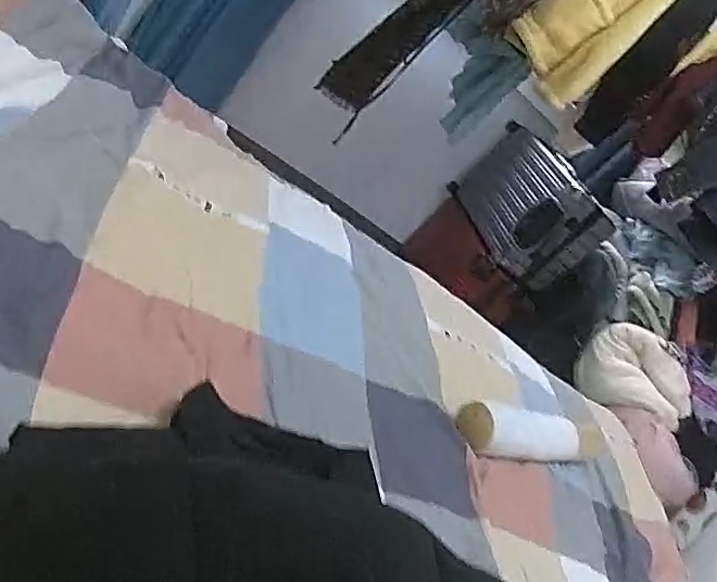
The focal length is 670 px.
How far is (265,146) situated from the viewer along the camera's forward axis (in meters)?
2.622

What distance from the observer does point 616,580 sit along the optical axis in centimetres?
99.9

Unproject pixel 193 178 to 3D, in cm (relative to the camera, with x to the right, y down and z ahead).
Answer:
(-23.6, -17.2, 95.7)

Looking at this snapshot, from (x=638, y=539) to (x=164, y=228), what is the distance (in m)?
1.008

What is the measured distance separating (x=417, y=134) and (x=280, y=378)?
2030 millimetres

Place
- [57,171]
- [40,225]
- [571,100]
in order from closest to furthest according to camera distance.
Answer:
[40,225], [57,171], [571,100]

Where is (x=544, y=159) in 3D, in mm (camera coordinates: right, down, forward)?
(666, -503, 2344)

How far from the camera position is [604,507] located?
3.801 ft

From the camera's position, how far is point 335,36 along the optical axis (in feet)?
7.784

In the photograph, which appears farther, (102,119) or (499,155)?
(499,155)

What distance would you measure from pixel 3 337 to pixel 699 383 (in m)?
2.241

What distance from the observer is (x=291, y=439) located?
24.85 inches

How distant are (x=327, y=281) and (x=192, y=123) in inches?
14.49

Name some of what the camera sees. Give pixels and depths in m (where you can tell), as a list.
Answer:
- suitcase [531,198]: 2.297 m
- large black padded coat [231,533]

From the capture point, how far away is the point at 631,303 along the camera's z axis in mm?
2318

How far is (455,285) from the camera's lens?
7.837ft

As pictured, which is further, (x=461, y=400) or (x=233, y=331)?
(x=461, y=400)

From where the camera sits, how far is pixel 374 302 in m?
1.062
